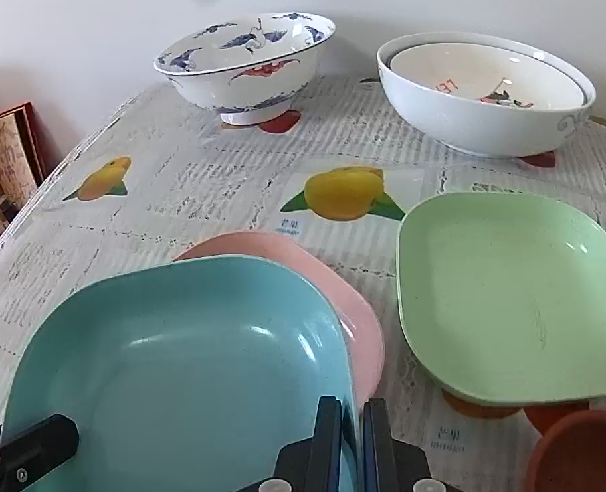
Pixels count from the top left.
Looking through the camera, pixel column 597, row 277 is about two hundred twelve millimetres away.
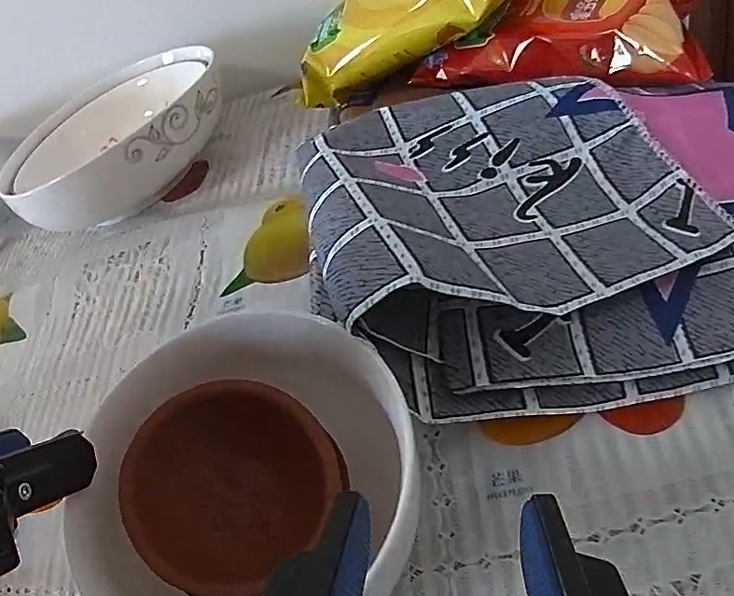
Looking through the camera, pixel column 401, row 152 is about two hundred eighty-four millimetres away.
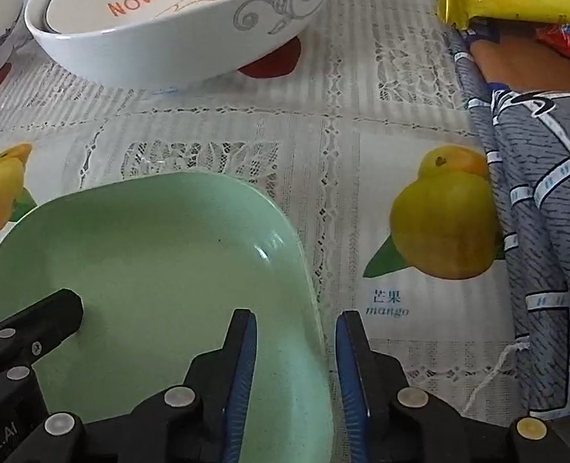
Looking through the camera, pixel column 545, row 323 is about one hundred sixteen millimetres away.
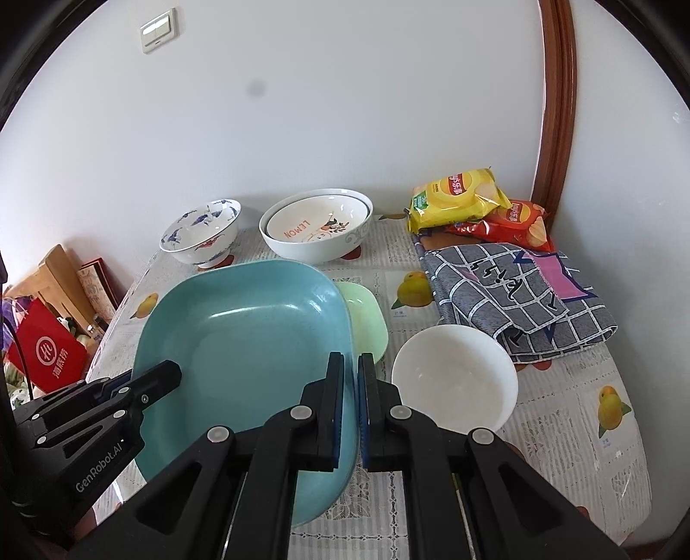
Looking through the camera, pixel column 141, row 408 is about one hundred two millimetres away.
